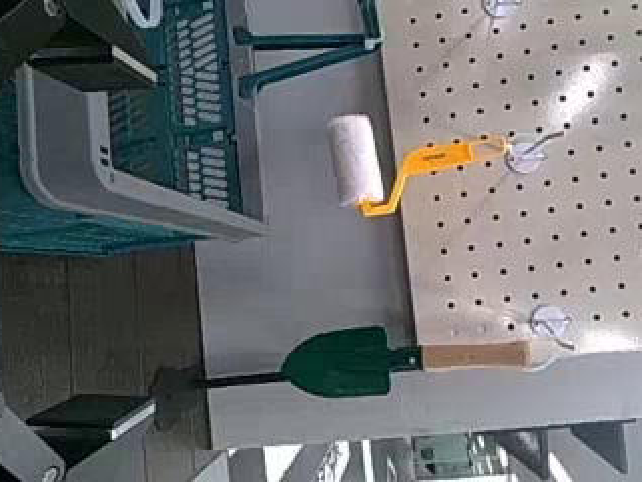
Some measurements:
In the actual world, the point at column 161, row 290 is how far from the point at column 532, row 183 (centimetres)?
41.0 centimetres.
Who's farther from the camera here, the point at column 346, row 121 or the point at column 380, row 97?
The point at column 380, row 97.
What's the spatial distance between the point at column 612, row 115 and the point at column 424, row 87 (centimetres)?
20.0 centimetres.
